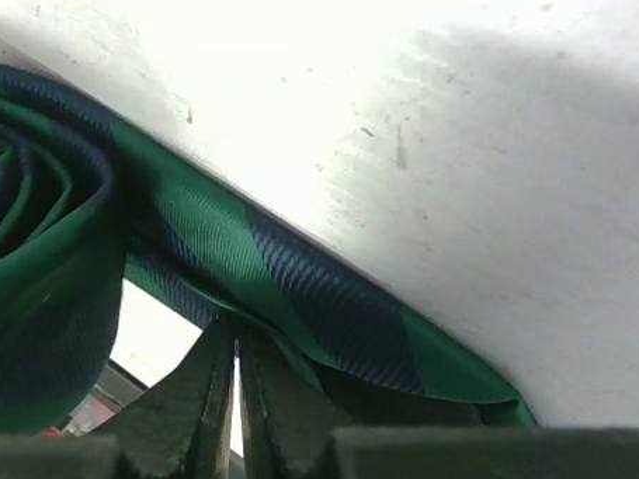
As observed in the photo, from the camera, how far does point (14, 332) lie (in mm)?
103

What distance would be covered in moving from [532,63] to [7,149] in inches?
3.85

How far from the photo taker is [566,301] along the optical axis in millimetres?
80

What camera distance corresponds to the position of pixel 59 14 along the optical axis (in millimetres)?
99

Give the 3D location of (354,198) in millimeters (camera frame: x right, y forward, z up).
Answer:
(5, 90, 6)

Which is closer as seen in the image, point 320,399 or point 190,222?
point 320,399

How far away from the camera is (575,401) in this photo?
0.095 metres

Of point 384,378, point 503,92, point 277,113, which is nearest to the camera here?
point 503,92

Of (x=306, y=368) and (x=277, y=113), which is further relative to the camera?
(x=306, y=368)

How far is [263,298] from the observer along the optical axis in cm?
11.2

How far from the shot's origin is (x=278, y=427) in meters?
0.079

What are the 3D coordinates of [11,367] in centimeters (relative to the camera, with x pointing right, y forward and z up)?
(-5.6, 10.4, -2.3)

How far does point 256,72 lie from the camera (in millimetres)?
82

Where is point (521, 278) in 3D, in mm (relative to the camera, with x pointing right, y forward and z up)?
(26, 82, -5)

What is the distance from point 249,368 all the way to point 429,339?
3.2 centimetres

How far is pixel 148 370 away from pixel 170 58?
0.209 meters

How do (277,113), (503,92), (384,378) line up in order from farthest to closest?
(384,378)
(277,113)
(503,92)

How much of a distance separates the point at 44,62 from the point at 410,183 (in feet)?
0.257

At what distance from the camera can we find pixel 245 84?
0.280 ft

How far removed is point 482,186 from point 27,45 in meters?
0.091

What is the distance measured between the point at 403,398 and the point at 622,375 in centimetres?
3.7

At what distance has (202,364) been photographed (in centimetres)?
10.7

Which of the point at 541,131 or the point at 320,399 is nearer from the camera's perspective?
the point at 541,131
